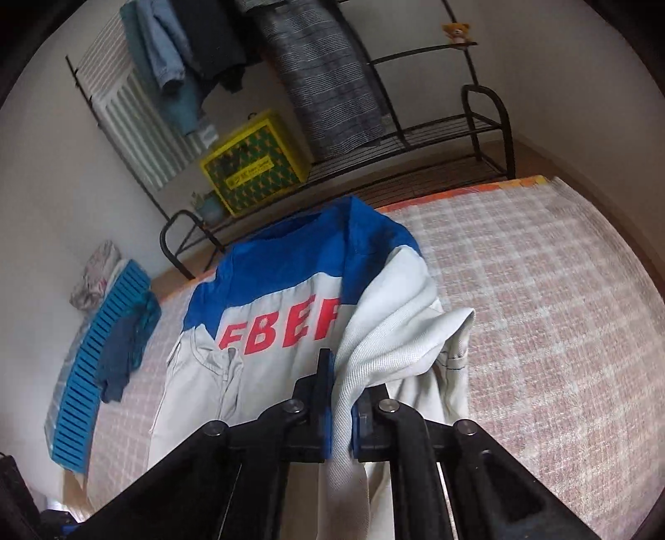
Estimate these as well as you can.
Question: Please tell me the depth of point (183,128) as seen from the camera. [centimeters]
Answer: 52.9 centimeters

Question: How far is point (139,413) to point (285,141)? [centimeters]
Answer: 84.7 centimeters

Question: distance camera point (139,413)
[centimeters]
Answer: 31.7 centimeters

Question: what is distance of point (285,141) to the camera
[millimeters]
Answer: 738 millimeters

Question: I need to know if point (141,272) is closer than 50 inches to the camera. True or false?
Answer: false

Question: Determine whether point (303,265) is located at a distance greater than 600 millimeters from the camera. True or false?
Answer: false

